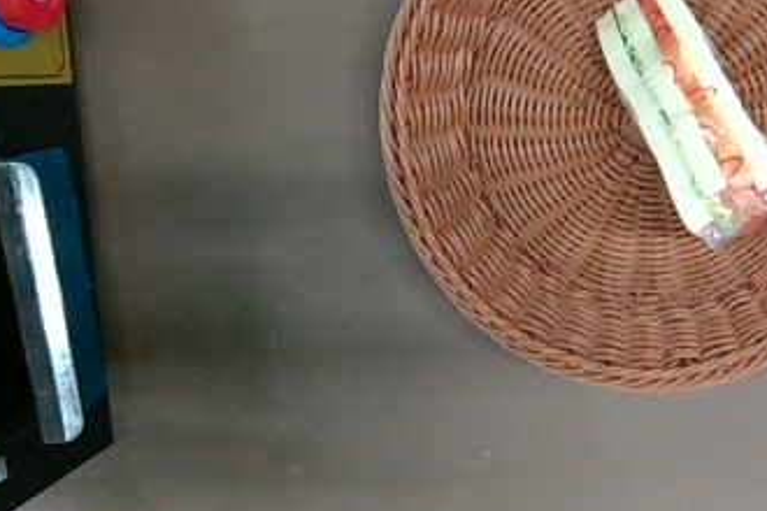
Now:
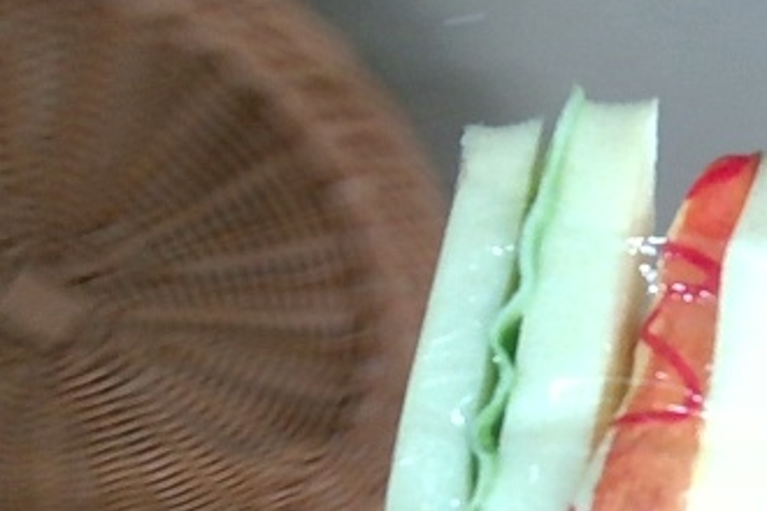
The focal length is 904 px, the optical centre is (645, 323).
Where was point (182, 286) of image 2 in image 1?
hidden
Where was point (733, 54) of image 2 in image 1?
out of view
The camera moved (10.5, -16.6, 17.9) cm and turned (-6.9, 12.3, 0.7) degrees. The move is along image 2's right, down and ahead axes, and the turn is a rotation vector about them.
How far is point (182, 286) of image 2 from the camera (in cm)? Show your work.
In image 1: hidden, so can't triangulate
Depth by eye ≈ 31.9 cm
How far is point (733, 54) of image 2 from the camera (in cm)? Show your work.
In image 1: out of view, so can't triangulate
Depth by eye ≈ 32.7 cm
